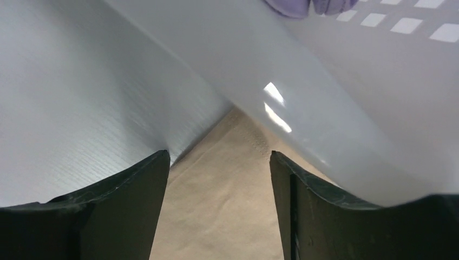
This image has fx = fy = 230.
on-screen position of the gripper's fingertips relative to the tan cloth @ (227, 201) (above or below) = Above
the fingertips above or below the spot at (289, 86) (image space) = Below
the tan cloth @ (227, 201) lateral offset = Right: 0.6cm
